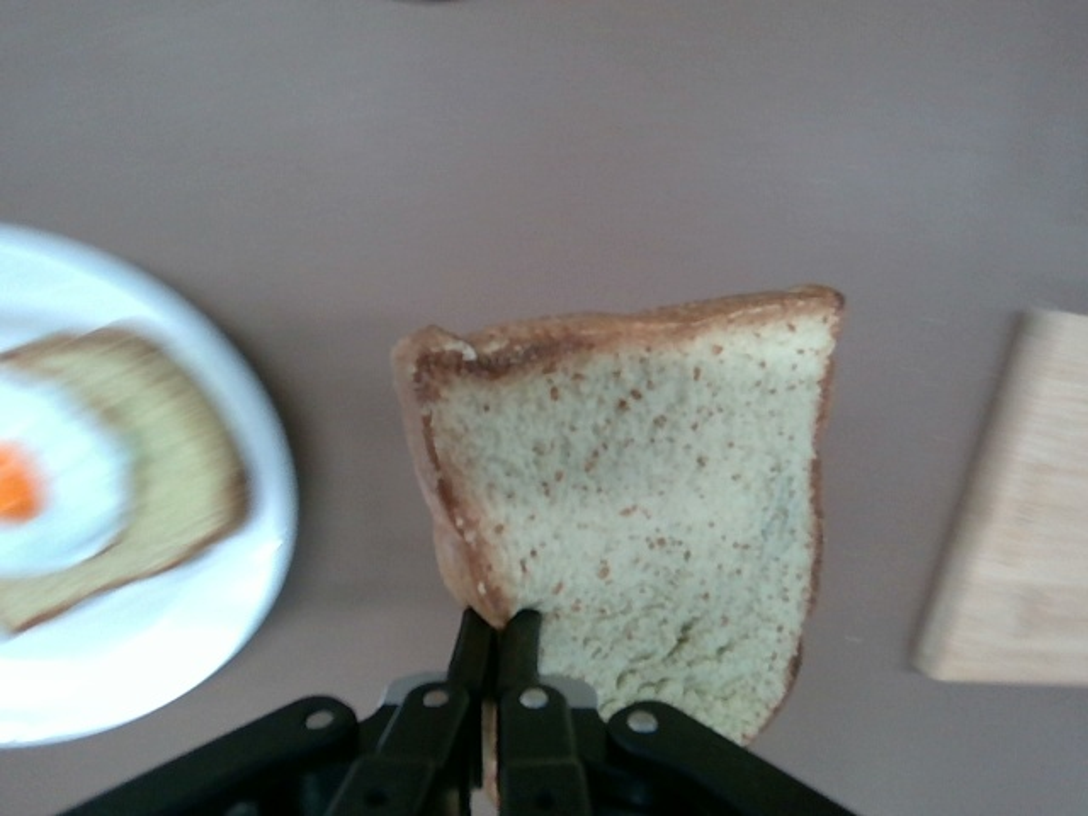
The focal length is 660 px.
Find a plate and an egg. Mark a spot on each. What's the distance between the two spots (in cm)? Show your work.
Plate: pixel (104, 663), depth ≈ 30.3 cm
Egg: pixel (65, 466), depth ≈ 24.7 cm
Gap across the image ≈ 9.9 cm
Depth gap = 30.3 - 24.7 = 5.6 cm
Total distance = √(gap across the image² + depth gap²) = √(9.9² + 5.6²) = 11.4 cm
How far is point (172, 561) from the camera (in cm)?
26.9
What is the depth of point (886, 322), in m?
0.362
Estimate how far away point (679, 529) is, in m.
0.186
